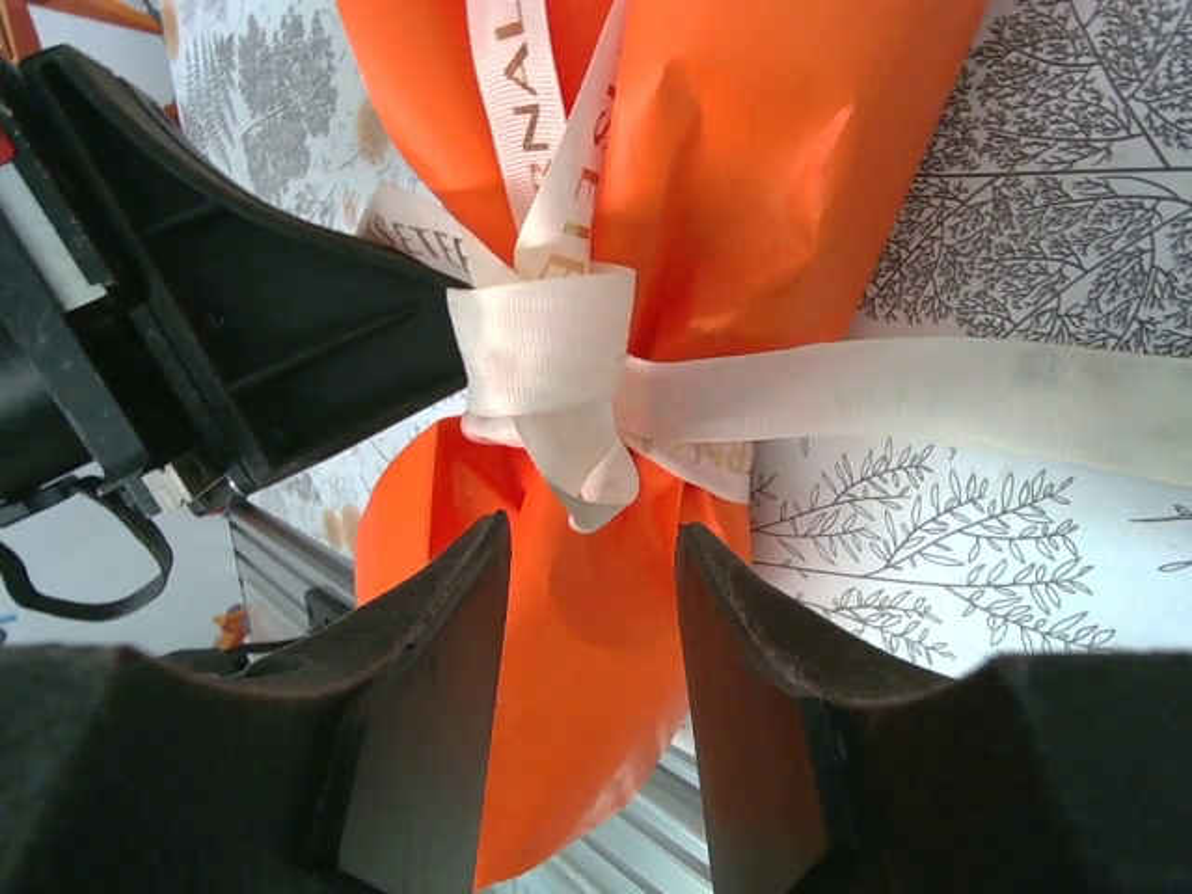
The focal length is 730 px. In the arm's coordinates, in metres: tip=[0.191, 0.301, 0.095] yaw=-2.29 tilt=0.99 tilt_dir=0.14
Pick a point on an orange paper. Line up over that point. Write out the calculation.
Orange paper: pixel (775, 120)
Going straight down, the gripper lands at: (723, 492)
Offset right in the image ≈ 0.015 m
Offset up in the image ≈ 0.080 m
Image right, in the arm's axes = (cos(yaw), sin(yaw)) = (cos(-2.29), sin(-2.29)) = (-0.659, -0.752)
Image up, in the arm's axes = (-sin(yaw), cos(yaw)) = (0.752, -0.659)
Move = offset right * image right + offset up * image up = 0.015 * (-0.659, -0.752) + 0.080 * (0.752, -0.659) = (0.050, -0.064) m
Goal = tip + move = (0.191, 0.301) + (0.050, -0.064) = (0.241, 0.237) m
Length of the move = sqrt(0.050^2 + (-0.064)^2) = 0.081 m
Lined up already (within 0.02 m)? 0.081 >= 0.02, so no
